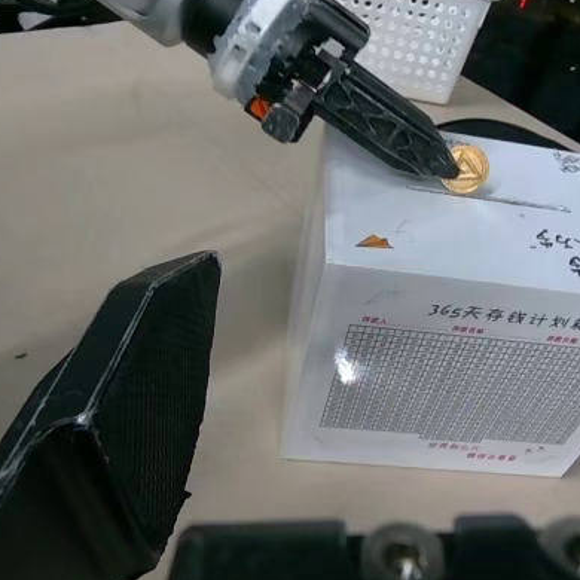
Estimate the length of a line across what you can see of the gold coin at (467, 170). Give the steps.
Physical size ~ 2.4 cm
Endpoints: (462, 193), (473, 146)
Size in pixels = sqrt((473 - 462)**2 + (193 - 146)**2) = 48 px
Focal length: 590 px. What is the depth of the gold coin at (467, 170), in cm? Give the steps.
Depth = focal length * physical size / size in pixels = 590 * 2.4 / 48 = 29.5 cm
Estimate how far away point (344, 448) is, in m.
0.31
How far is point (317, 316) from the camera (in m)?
0.25
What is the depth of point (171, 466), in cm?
7.7
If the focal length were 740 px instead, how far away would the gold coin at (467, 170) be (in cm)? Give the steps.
Depth = focal length * physical size / size in pixels = 740 * 2.4 / 48 = 37.0 cm
